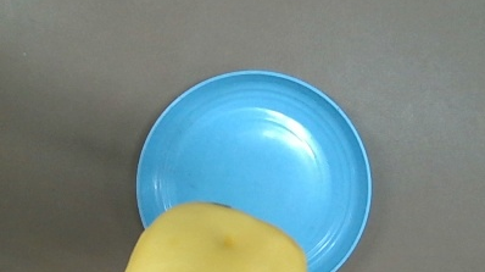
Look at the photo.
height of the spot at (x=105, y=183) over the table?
It's 0.0cm up.

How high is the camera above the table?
The camera is at 39.4cm.

